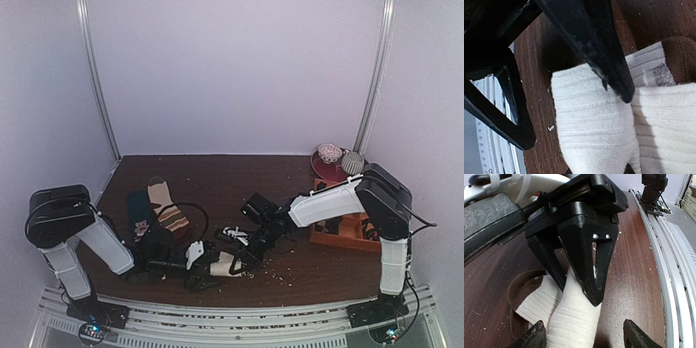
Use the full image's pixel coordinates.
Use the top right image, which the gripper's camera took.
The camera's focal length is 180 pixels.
- you need to point at the white fabric at pixel column 590, row 126 - up or down in your camera picture?
- up
- Sideways distance, fingertips to the white fabric at pixel column 590, row 126 in cm?
- left: 0.5 cm
- Give me the depth of the white fabric at pixel column 590, row 126. Answer in cm.
- 7.8 cm
